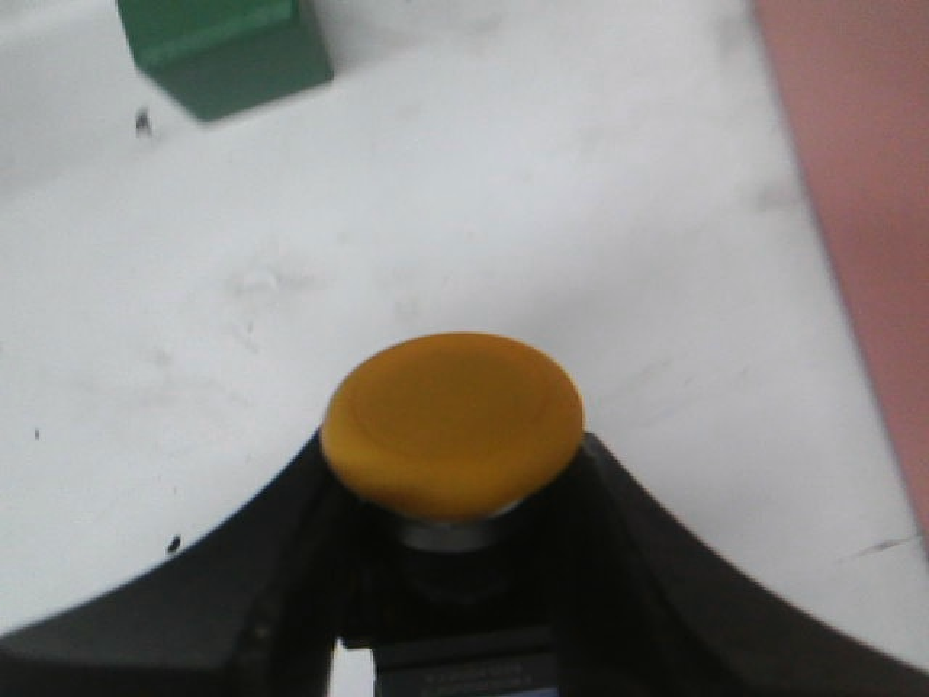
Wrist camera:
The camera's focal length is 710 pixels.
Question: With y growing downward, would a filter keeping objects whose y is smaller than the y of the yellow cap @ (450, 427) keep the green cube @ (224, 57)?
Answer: yes

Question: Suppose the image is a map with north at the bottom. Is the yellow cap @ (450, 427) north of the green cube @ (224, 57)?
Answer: yes

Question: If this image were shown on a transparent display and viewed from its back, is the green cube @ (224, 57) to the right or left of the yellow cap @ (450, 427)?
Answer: right

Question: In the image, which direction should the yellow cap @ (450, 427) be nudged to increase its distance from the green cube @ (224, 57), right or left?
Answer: right

